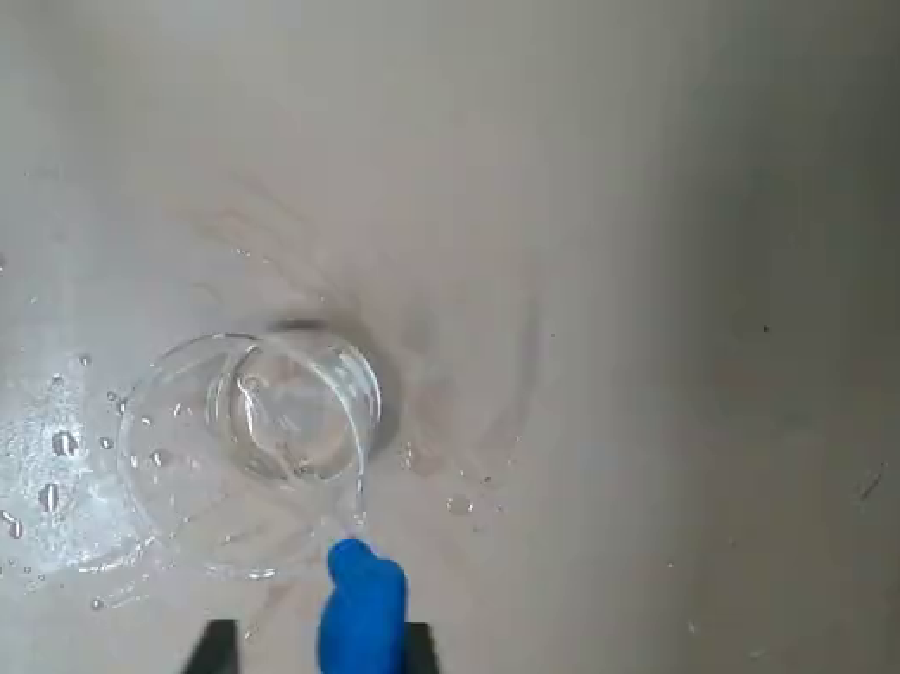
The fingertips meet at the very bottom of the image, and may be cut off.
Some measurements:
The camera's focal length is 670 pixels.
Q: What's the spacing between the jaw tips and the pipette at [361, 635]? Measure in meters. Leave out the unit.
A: 0.023
